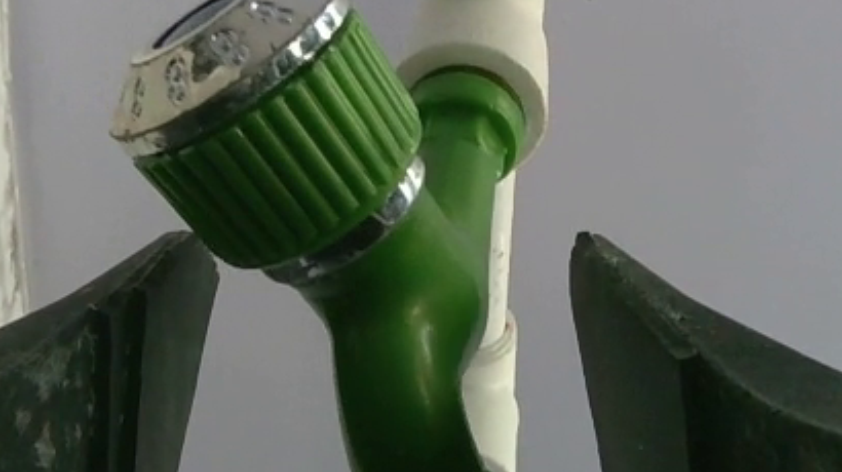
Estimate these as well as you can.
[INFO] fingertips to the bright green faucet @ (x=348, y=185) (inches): 1.7
